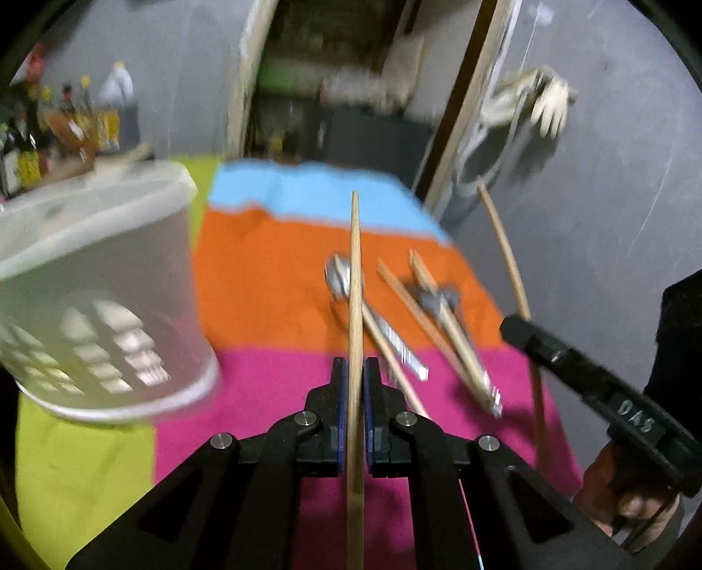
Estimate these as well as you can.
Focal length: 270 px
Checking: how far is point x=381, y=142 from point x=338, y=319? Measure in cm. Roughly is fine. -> The actual distance between point x=381, y=142 and point x=338, y=319 is close to 109 cm.
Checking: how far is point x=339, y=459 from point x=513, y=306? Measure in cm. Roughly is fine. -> The actual distance between point x=339, y=459 and point x=513, y=306 is close to 86 cm.
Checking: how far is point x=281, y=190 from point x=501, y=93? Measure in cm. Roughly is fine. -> The actual distance between point x=281, y=190 and point x=501, y=93 is close to 80 cm.
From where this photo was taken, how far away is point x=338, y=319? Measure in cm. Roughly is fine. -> The z-distance from the camera to point x=338, y=319 is 22 cm.
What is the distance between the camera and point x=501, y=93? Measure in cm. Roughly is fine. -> In this image, the depth of point x=501, y=93 is roughly 61 cm.
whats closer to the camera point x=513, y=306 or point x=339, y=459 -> Of point x=513, y=306 and point x=339, y=459, the one in front from the camera's view is point x=339, y=459.
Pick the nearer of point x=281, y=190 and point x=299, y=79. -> Looking at point x=281, y=190 and point x=299, y=79, the camera sits closer to point x=281, y=190.
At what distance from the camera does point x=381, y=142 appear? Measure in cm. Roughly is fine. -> Point x=381, y=142 lies at roughly 108 cm from the camera.
